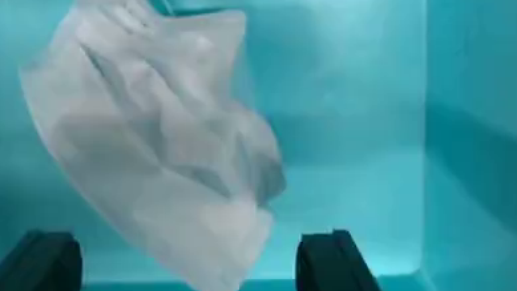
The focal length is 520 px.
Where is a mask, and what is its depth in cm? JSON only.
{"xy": [158, 138], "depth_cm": 25.3}
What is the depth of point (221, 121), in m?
0.243
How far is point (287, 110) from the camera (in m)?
0.274
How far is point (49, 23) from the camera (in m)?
0.272
